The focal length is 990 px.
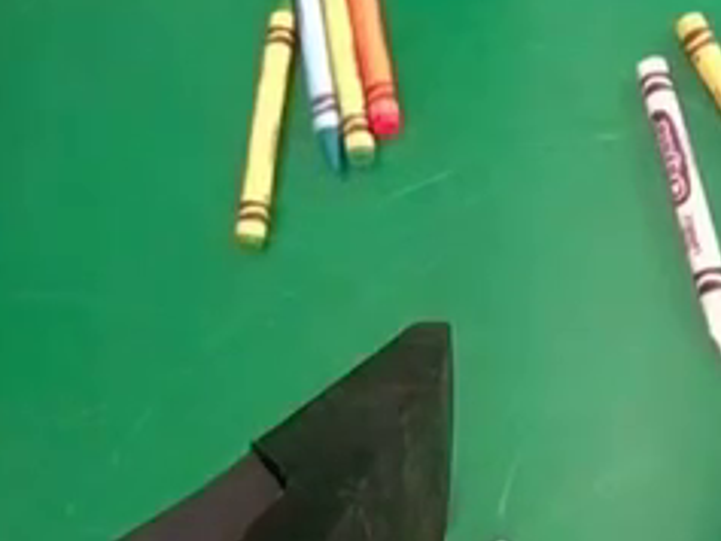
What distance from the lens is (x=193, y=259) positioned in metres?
0.32

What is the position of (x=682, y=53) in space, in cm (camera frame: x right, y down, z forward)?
(9.4, -6.3, 27.5)

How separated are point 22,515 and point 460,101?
0.575 ft

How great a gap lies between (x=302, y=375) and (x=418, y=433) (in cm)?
20.8

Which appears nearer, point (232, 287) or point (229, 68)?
point (232, 287)

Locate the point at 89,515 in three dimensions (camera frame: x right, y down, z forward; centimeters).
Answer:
(-7.5, 6.9, 30.3)

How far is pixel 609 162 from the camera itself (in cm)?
27.4

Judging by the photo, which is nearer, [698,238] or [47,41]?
[698,238]

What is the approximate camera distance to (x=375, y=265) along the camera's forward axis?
0.29 metres

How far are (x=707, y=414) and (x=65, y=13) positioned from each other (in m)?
0.26

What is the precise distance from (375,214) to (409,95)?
0.129ft

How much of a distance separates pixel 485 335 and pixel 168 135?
0.424 feet

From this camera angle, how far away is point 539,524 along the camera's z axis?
0.828 feet

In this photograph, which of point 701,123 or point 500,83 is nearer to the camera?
point 701,123

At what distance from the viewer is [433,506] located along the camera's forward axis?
0.309ft

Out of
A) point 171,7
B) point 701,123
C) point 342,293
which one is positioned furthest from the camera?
point 171,7

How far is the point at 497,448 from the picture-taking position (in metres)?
0.26

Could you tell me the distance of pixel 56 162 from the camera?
34.9cm

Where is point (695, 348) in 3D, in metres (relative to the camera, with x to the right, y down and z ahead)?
(0.087, 0.020, 0.250)

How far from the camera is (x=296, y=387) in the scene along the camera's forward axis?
0.29 meters

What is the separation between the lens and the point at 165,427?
0.30m

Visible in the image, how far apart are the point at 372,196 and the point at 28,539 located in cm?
13.9

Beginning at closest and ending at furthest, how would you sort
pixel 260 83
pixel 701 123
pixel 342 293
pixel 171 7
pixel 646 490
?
pixel 646 490
pixel 701 123
pixel 342 293
pixel 260 83
pixel 171 7
